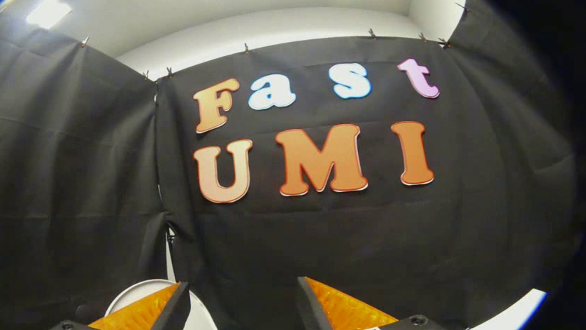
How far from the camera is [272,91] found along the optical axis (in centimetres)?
121.2

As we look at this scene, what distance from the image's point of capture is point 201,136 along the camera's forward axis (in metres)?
1.262

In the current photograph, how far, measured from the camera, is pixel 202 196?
1.195 metres

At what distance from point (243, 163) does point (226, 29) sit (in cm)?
140.7

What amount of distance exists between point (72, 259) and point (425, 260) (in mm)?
1562

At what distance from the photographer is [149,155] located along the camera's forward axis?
4.020 feet

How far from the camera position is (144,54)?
1.755 metres

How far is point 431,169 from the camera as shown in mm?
940

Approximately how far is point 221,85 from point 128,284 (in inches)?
55.08

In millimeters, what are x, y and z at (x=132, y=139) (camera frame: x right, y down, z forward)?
(-925, -203, 1106)

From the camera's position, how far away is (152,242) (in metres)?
1.021

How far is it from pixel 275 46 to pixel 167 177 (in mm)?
1189

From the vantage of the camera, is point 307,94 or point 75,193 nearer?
point 75,193

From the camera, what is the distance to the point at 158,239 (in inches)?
42.29

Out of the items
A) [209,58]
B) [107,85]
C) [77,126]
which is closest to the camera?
[77,126]

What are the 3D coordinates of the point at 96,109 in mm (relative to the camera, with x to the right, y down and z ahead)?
(-1002, -391, 858)

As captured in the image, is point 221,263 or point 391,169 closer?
point 391,169

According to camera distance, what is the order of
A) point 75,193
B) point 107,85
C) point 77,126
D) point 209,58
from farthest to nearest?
1. point 209,58
2. point 107,85
3. point 77,126
4. point 75,193

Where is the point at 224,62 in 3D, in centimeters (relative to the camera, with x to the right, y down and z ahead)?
(-42.4, -81.8, 137.9)

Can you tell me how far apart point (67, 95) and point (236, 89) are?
3.150ft

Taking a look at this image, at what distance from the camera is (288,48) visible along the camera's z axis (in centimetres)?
128.1

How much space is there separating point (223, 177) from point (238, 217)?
0.253m
